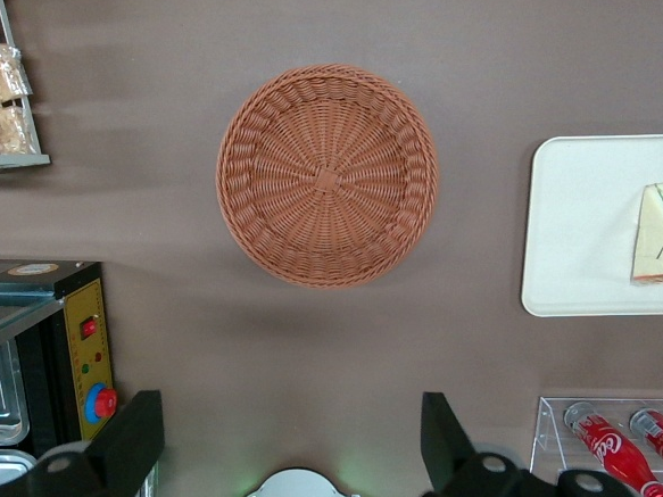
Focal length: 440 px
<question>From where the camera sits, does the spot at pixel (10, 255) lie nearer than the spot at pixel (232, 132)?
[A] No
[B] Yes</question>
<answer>A</answer>
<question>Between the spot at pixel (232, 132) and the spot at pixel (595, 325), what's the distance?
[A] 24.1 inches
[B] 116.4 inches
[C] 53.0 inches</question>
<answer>A</answer>
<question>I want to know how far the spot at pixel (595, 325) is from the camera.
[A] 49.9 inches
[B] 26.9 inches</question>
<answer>B</answer>
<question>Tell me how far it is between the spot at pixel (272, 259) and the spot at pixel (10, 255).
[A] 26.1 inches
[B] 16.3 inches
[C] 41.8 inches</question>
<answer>B</answer>
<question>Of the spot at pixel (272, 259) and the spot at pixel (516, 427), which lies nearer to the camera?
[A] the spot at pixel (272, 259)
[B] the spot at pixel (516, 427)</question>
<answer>A</answer>
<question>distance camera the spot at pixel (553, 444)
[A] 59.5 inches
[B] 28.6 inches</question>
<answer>B</answer>
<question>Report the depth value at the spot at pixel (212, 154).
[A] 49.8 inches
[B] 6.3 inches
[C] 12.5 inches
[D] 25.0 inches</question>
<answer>D</answer>
